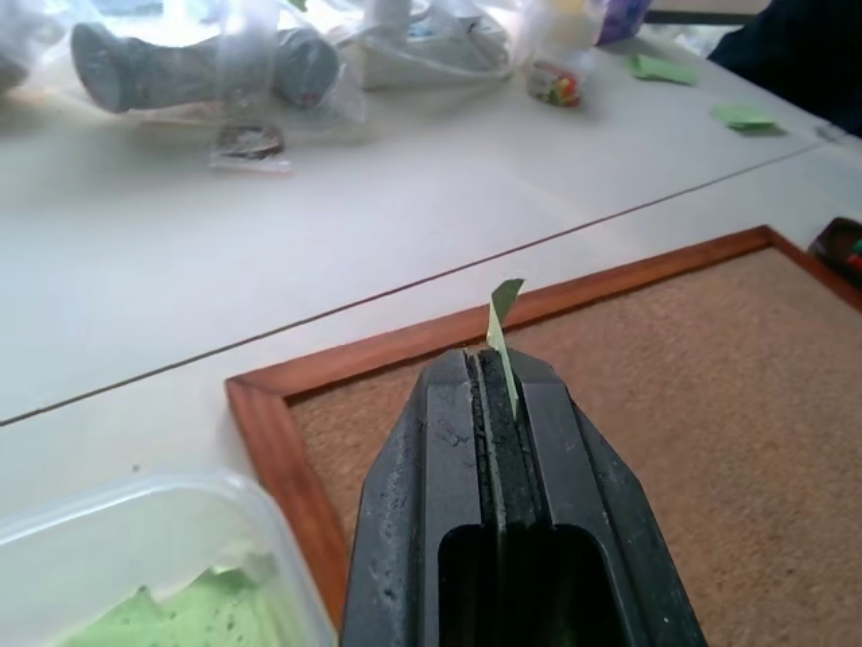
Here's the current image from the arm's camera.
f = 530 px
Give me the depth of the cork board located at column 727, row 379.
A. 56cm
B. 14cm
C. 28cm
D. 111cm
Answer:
C.
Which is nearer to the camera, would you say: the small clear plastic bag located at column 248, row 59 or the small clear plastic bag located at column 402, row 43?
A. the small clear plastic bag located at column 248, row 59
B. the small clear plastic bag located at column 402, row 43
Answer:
A.
